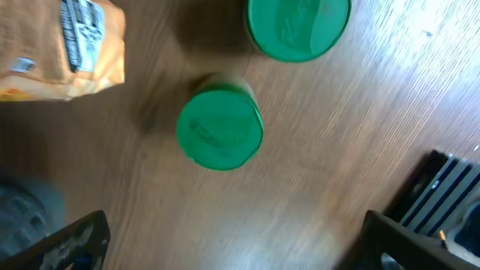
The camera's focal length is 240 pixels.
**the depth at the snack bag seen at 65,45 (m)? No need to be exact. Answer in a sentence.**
The distance between the lens and the snack bag seen at 65,45 is 0.16 m.

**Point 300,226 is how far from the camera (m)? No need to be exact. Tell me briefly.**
In camera coordinates, point 300,226 has a depth of 0.33 m.

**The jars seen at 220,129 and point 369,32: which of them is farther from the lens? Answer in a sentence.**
Of the pair the jars seen at 220,129 and point 369,32, the one farther out is point 369,32.

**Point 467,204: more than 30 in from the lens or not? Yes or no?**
No.

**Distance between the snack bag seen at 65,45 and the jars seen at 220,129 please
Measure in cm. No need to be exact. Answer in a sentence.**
The snack bag seen at 65,45 and the jars seen at 220,129 are 12 cm apart.

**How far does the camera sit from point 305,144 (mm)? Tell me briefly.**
Point 305,144 appears at a camera distance of 280 mm.

